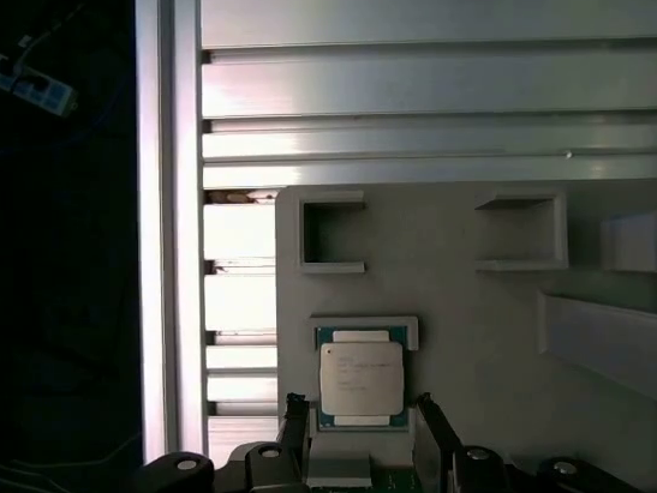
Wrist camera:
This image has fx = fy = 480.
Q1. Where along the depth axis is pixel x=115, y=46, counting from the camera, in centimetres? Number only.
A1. 113.6

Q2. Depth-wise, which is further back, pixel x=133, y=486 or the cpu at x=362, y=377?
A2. cpu at x=362, y=377

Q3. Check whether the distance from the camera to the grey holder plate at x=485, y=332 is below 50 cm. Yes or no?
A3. Yes

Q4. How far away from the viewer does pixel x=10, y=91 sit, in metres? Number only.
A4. 1.143

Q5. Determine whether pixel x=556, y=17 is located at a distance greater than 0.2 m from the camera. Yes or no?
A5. Yes

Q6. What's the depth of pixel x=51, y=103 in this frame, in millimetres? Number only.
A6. 1138

